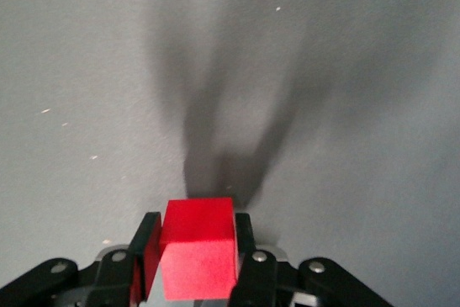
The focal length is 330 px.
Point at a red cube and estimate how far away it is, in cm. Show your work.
Pixel: (198, 246)
Opposite edges: (196, 198), (200, 298)
Apparent size = sqrt((200 - 196)^2 + (298 - 198)^2) = 100 px
Real size ≈ 4.6 cm
Distance from the camera = focal length * real size / apparent size = 330 * 4.6 / 100 = 15.2 cm
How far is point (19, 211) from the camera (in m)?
0.201
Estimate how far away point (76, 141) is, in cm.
17.9
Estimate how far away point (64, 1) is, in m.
0.149
